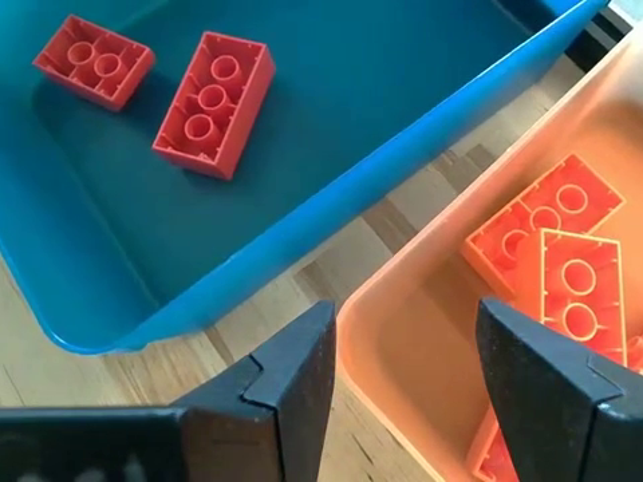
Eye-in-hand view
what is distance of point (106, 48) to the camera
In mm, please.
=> I'd say 231 mm.
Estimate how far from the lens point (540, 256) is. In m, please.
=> I'd say 0.149 m.
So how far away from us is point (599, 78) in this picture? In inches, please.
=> Approximately 6.2 in.
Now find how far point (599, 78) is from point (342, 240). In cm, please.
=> They're about 12.8 cm apart.
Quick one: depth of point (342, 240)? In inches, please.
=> It's 8.3 in away.
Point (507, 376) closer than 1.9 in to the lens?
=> nope
